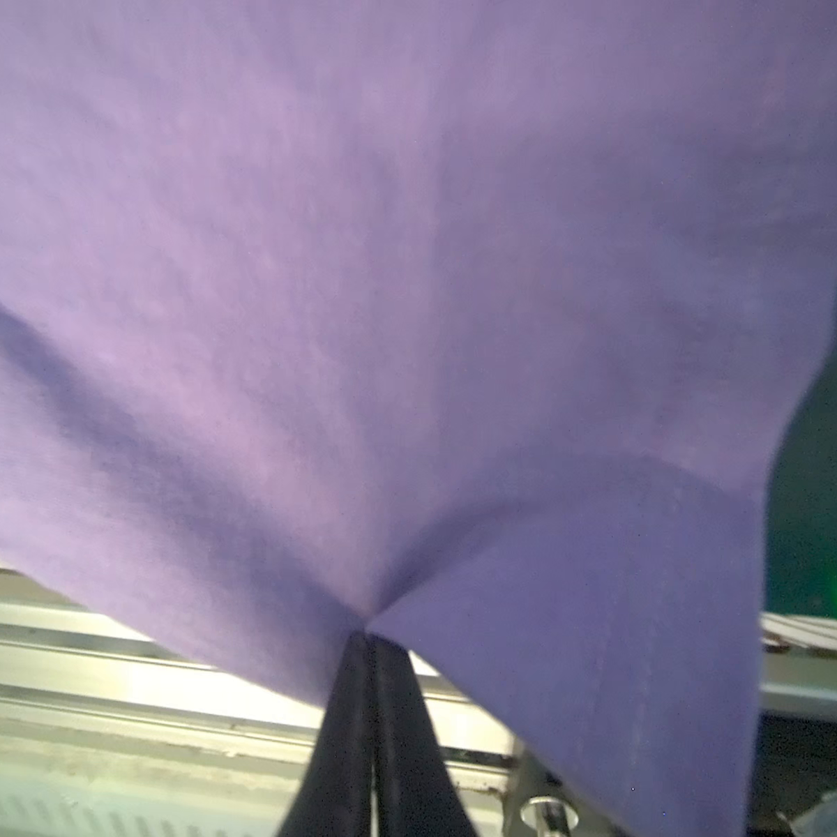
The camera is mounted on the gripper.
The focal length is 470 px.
- side offset from the jaws to the lavender cloth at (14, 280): Left 6 cm.
- gripper advance to level with the lavender cloth: 2 cm.
- the lavender cloth vertical offset from gripper line, end-effector frame: Up 7 cm.
